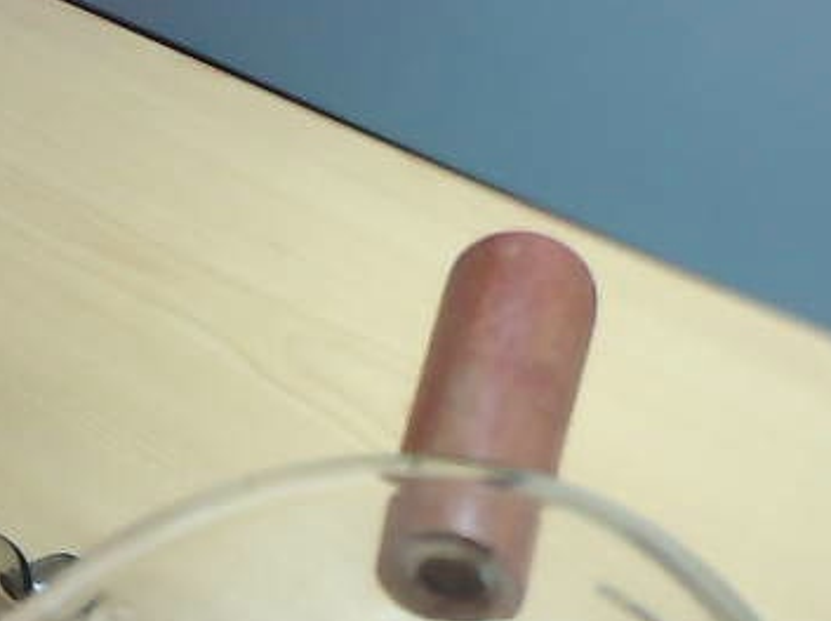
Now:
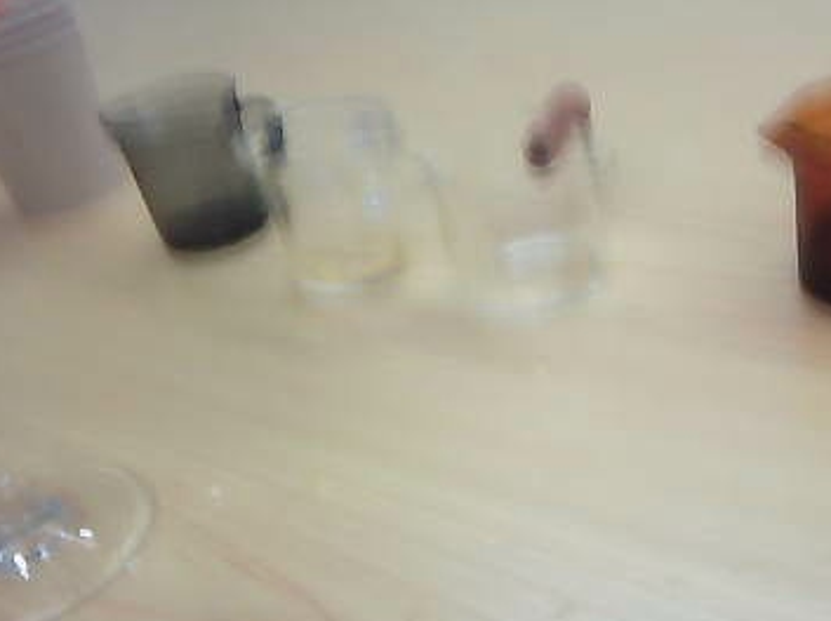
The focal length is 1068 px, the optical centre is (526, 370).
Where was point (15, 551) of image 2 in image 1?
out of view
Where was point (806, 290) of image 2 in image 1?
out of view
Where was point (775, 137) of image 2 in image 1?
out of view
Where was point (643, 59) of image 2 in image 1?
[607, 515]
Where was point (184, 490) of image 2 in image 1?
out of view
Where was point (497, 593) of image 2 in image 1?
out of view
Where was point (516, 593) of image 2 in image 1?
out of view
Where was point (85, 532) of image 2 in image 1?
out of view
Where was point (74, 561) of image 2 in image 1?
out of view
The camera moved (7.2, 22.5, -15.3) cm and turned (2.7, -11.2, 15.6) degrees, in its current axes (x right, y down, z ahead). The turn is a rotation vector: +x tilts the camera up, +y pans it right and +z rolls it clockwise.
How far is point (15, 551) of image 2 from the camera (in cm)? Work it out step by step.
Same point in image 1: out of view, so can't triangulate
Estimated depth ≈ 32.2 cm
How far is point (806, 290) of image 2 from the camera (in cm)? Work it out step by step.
Same point in image 1: out of view, so can't triangulate
Estimated depth ≈ 36.8 cm
